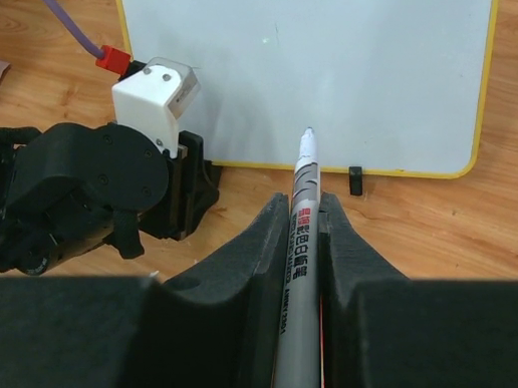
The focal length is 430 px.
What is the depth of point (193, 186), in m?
0.38
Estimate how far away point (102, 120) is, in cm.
54.0
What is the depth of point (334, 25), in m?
0.39
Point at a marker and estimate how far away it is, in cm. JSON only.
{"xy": [296, 364], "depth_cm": 8.4}
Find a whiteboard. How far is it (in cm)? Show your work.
Pixel: (322, 8)
Edge pixels: (130, 43), (491, 43)
Span in the image = 491 - 130 = 361 px
True span ≈ 33.5 cm
Depth = focal length · true span / span in the image = 430 · 33.5 / 361 = 39.9 cm
